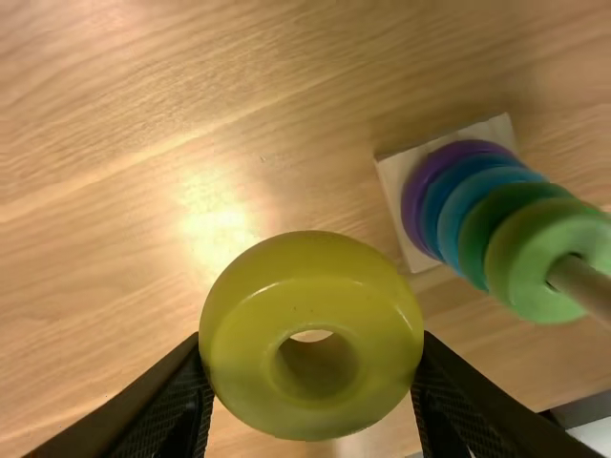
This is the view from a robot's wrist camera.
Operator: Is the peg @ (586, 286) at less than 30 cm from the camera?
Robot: Yes
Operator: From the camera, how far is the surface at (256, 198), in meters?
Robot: 0.249 m
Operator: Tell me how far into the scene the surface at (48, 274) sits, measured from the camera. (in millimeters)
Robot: 258 mm
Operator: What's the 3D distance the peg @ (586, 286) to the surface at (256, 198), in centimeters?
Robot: 18.2 cm
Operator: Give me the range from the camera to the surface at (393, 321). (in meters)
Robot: 0.071 m
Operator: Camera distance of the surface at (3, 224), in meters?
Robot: 0.242 m
